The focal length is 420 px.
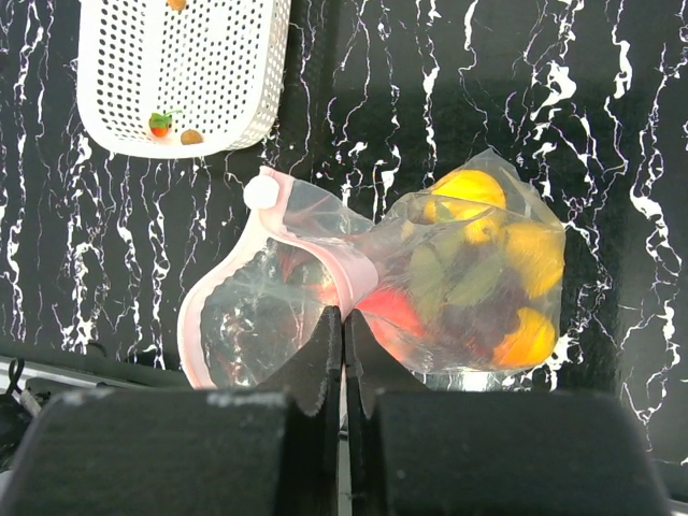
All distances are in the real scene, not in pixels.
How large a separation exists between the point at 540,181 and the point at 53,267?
658 mm

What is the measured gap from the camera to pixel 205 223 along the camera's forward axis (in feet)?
1.731

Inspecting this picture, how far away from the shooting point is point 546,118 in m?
0.406

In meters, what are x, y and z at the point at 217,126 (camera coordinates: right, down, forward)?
(-0.160, -0.167, 0.514)

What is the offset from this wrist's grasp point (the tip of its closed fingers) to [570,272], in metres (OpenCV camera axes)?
(0.215, -0.010, 0.253)

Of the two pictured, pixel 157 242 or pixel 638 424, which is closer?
pixel 638 424

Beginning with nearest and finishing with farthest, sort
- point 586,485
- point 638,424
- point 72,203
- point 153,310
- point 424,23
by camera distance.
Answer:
point 586,485, point 638,424, point 424,23, point 153,310, point 72,203

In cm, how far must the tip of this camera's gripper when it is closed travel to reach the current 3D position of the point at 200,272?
42.3

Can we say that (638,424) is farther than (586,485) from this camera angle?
Yes

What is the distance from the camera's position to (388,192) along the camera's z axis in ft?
1.494

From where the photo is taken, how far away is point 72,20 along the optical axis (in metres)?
0.590

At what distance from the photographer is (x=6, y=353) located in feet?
2.117

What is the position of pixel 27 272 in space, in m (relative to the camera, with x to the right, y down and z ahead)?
(-0.484, 0.015, 0.627)

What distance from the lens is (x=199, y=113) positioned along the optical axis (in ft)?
1.711

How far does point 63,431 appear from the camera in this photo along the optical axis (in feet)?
0.106

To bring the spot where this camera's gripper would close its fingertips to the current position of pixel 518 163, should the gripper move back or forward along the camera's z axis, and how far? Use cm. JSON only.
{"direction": "forward", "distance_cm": 26.6}

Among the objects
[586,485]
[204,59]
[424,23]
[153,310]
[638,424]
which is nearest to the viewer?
[586,485]

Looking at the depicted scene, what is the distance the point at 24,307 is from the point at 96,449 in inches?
30.10

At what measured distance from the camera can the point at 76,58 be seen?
1.932 feet

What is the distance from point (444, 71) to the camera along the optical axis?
1.429ft

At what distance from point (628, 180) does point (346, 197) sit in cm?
27.4

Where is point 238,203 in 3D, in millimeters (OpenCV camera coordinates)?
(-134, -72, 513)

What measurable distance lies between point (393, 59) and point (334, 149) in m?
0.114

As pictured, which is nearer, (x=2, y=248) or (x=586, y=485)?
(x=586, y=485)

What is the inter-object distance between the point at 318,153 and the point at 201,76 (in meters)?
0.188

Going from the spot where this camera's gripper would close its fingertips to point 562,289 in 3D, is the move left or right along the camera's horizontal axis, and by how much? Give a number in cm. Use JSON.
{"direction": "right", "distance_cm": 20.9}

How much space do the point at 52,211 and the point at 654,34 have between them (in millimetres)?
758
